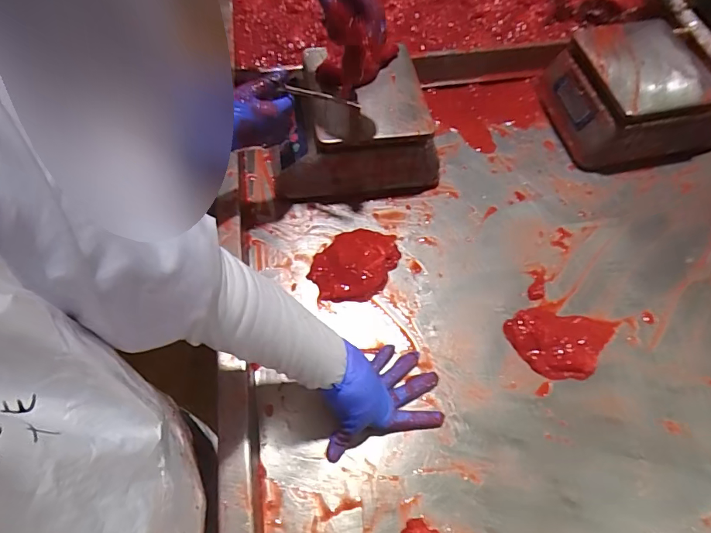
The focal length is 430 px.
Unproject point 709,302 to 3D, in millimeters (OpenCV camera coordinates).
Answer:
(562, 57, 689)

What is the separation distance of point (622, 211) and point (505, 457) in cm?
49.0

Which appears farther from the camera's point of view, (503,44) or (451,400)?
(503,44)

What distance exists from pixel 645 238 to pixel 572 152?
205mm

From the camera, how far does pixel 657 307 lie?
2.259 feet

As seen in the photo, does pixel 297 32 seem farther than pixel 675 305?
Yes

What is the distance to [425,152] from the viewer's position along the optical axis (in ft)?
2.33

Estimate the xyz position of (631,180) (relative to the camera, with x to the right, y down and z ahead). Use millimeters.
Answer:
(516, -161, 811)

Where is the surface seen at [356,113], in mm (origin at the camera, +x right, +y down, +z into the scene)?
(2, -216, 612)

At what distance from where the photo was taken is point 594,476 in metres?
0.56

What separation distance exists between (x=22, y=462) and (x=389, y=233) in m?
0.60

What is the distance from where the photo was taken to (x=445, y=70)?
852 millimetres

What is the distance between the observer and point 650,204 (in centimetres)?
77.1

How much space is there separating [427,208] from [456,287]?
0.515ft

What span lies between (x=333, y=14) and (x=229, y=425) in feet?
1.69

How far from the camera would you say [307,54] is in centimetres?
77.0

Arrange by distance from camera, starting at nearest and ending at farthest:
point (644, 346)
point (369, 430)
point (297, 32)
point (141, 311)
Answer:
1. point (141, 311)
2. point (369, 430)
3. point (644, 346)
4. point (297, 32)

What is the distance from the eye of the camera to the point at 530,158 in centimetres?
83.4

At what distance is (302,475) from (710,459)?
0.54m

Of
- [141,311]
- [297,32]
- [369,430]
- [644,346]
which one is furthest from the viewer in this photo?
[297,32]

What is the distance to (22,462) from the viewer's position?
0.17 m

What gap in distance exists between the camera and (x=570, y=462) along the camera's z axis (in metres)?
0.57

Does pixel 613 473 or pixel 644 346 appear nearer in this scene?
pixel 613 473
